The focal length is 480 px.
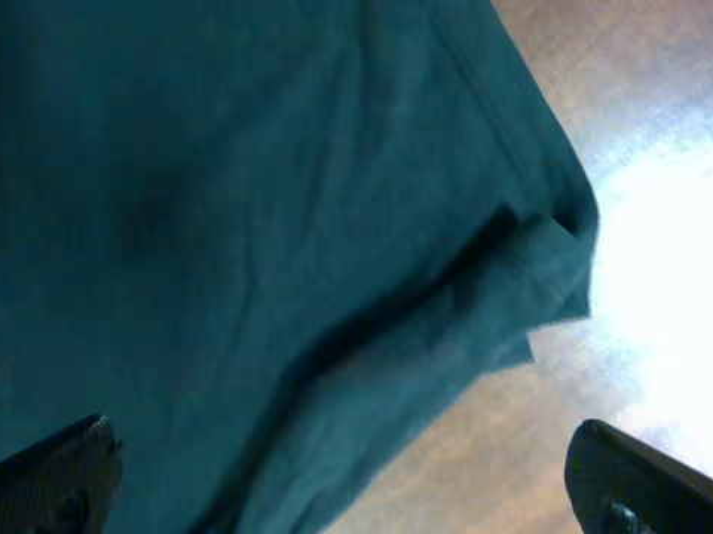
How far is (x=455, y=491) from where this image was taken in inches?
10.20

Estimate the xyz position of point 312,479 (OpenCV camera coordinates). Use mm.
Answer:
(-23, 110, 249)

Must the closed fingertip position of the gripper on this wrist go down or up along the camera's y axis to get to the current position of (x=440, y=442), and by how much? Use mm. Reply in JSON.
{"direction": "down", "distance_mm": 58}

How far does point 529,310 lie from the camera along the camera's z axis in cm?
20.8

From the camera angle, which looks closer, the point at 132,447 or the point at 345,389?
the point at 345,389

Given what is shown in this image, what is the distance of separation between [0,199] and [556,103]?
0.274 metres

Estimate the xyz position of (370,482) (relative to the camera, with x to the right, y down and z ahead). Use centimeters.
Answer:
(0.7, 11.5, 25.7)

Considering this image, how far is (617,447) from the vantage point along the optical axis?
0.265 feet

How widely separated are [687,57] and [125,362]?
303 mm

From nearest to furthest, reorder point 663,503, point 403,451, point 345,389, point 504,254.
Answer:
point 663,503, point 504,254, point 345,389, point 403,451

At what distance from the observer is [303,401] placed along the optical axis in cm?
23.7

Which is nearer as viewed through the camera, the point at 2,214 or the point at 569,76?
the point at 569,76

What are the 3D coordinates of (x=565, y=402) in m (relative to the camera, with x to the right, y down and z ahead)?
(0.105, 0.068, 0.245)

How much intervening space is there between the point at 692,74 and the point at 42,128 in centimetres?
30.0

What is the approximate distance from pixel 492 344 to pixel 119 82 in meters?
0.210

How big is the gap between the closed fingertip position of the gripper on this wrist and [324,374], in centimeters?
14.0

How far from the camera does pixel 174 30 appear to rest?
0.710 feet

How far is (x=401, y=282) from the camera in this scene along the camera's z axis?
0.766 feet

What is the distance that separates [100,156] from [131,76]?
0.041 metres

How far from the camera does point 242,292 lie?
0.240 metres

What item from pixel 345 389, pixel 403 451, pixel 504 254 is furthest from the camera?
pixel 403 451

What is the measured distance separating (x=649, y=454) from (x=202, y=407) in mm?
224

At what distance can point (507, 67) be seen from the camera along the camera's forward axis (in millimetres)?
212

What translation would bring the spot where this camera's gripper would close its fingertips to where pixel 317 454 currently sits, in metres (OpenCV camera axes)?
(-0.017, 0.059, 0.145)

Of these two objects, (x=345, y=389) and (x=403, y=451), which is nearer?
(x=345, y=389)

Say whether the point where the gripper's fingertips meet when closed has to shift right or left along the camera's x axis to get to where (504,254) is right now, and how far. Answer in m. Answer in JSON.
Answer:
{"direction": "right", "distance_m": 0.066}

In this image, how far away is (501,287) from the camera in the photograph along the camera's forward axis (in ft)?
0.682
